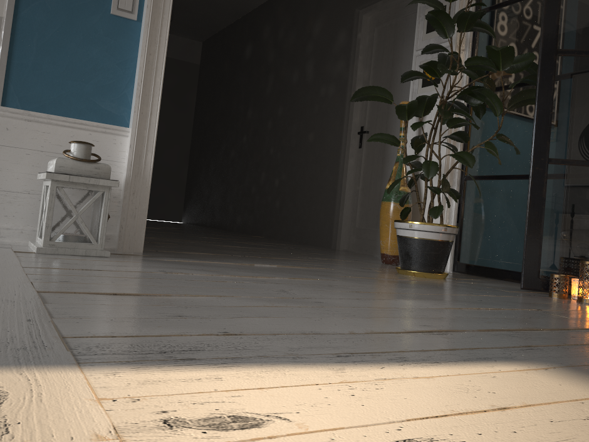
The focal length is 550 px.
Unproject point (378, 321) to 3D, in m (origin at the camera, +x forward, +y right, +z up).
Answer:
(1.42, 0.21, -0.25)

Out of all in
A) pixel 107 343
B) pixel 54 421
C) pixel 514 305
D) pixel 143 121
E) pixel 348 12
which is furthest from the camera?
pixel 348 12

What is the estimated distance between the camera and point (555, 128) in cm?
274

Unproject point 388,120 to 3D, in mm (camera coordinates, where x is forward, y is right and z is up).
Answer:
(4845, 833, 891)

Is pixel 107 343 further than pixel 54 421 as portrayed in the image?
Yes

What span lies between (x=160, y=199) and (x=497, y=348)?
8070 mm

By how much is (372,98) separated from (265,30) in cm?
414

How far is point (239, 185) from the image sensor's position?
7180mm

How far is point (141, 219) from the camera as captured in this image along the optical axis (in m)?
2.72

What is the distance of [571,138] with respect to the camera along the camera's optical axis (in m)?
2.72

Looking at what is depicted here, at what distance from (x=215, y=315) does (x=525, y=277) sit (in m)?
1.97

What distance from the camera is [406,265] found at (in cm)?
305

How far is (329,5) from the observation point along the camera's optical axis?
563cm

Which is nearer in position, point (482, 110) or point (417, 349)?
point (417, 349)

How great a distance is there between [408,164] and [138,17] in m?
1.65

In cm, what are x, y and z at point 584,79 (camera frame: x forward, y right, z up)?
(271, 144, 70)

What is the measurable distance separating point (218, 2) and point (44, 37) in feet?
17.0

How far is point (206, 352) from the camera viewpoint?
3.14ft

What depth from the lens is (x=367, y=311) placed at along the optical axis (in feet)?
5.20

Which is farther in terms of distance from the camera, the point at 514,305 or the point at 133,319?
the point at 514,305

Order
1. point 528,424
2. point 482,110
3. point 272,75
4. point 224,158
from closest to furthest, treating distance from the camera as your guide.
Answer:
point 528,424 < point 482,110 < point 272,75 < point 224,158

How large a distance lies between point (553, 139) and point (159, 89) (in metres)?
1.98

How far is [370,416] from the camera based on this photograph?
0.71 metres
